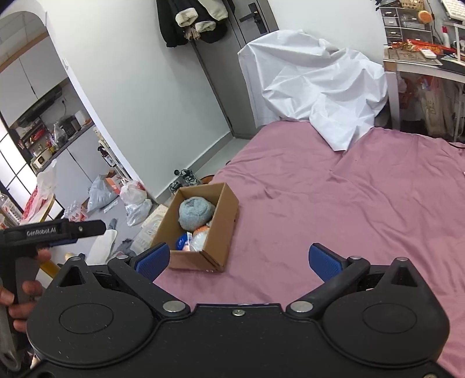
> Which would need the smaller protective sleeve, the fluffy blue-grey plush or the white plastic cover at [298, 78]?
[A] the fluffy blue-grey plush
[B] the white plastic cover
[A] the fluffy blue-grey plush
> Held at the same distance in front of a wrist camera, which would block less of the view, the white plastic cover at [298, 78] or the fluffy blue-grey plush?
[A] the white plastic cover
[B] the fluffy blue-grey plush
[B] the fluffy blue-grey plush
